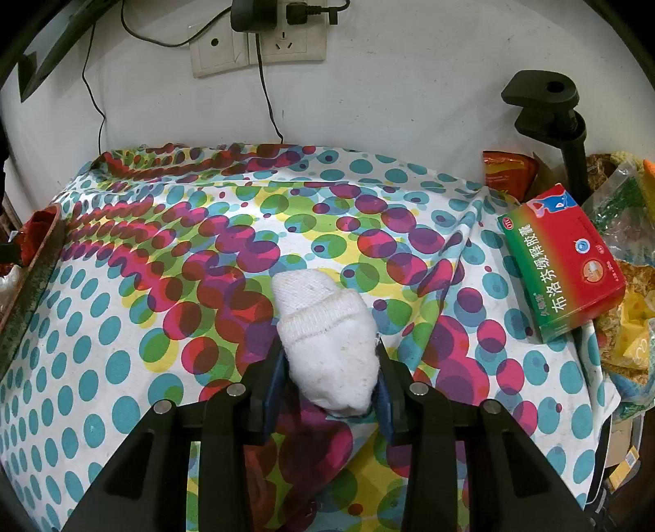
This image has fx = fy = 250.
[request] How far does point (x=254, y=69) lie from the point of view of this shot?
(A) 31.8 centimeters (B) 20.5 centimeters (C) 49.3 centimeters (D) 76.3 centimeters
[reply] (B)
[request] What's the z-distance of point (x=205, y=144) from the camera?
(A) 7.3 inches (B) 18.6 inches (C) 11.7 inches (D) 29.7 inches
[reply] (C)
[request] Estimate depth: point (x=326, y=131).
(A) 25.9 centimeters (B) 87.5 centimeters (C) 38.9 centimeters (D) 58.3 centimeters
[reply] (A)
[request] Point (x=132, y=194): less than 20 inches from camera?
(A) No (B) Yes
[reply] (B)
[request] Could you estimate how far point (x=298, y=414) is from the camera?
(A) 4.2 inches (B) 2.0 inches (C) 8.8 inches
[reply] (A)
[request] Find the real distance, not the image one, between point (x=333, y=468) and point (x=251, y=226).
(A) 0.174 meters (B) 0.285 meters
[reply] (A)
